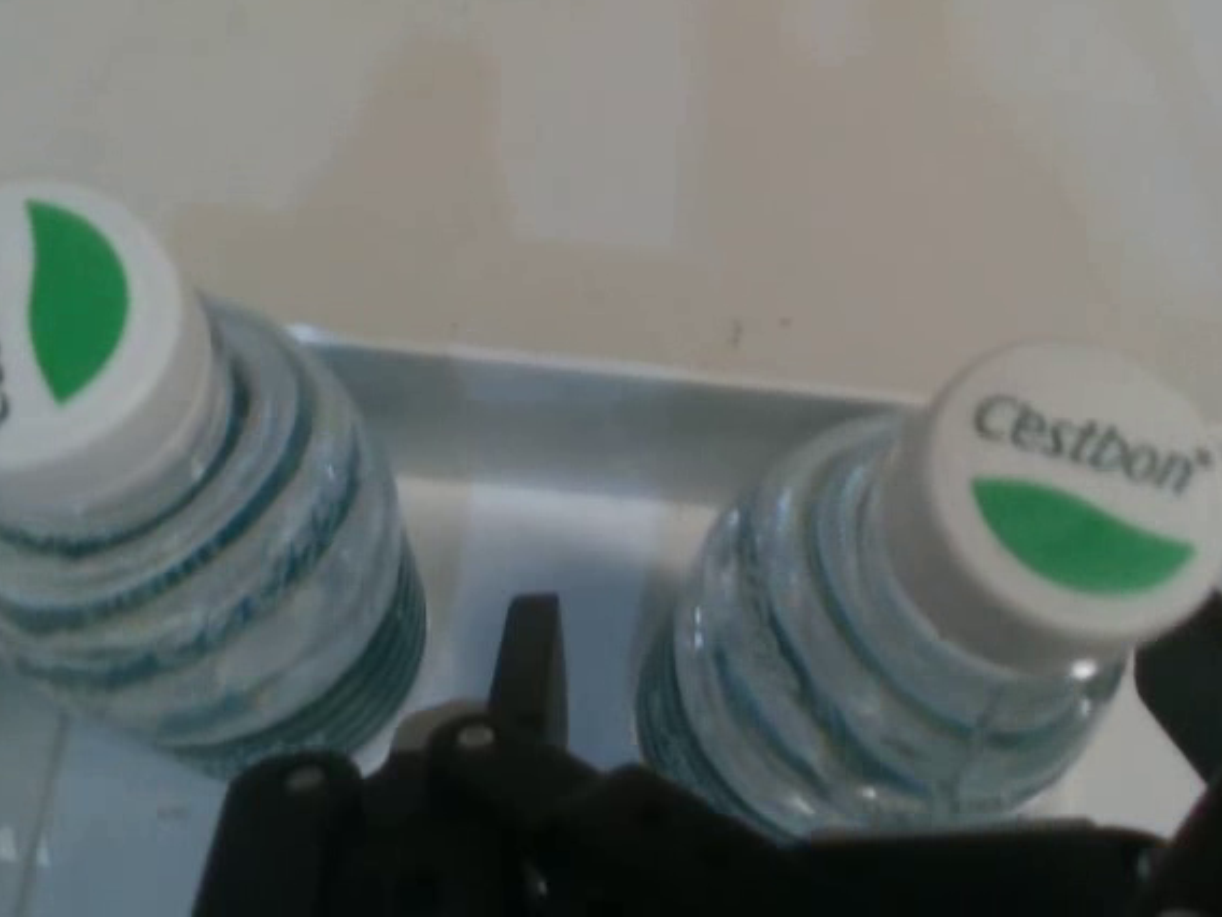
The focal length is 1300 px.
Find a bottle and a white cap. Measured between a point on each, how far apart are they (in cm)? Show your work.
Bottle: pixel (902, 627), depth ≈ 14.4 cm
White cap: pixel (1057, 496), depth ≈ 12.8 cm
Gap across the image ≈ 1.9 cm
Depth gap = 14.4 − 12.8 = 1.6 cm
Distance = √(gap across the image² + depth gap²) = √(1.9² + 1.6²) = 2.5 cm
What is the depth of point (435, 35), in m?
0.37
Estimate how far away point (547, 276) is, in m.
0.35
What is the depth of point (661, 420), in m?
0.28
